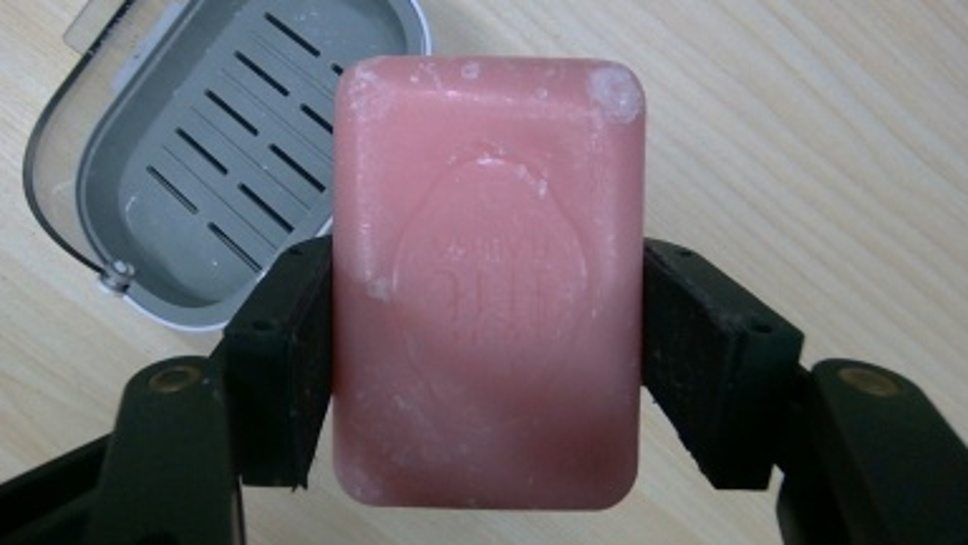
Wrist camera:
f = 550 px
The distance from the grey soap dish near (177, 160) to the pink soap bar near (490, 213) is 14.2 cm.
The object referred to as the pink soap bar near (490, 213) is roughly 7.1 cm long.
By my estimate, the grey soap dish near (177, 160) is 18.7 cm from the camera.
A grasp on the pink soap bar near (490, 213) requires a jaw opening of about 5.0 cm.
